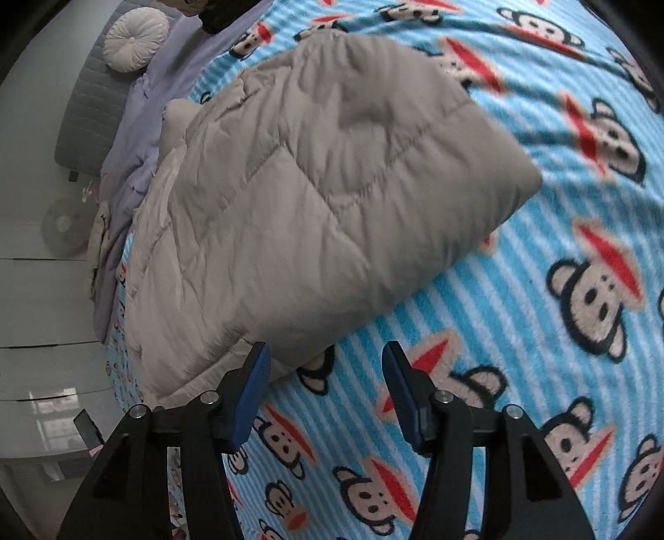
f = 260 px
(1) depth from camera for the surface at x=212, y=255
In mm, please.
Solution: 144 millimetres
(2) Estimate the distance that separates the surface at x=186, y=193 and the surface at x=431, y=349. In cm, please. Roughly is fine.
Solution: 20 centimetres
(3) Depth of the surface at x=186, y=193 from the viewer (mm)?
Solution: 159 millimetres
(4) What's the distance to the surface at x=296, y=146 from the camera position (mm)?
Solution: 114 millimetres
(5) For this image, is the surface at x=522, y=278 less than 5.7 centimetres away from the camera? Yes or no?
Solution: No
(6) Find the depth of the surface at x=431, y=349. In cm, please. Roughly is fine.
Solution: 14 centimetres
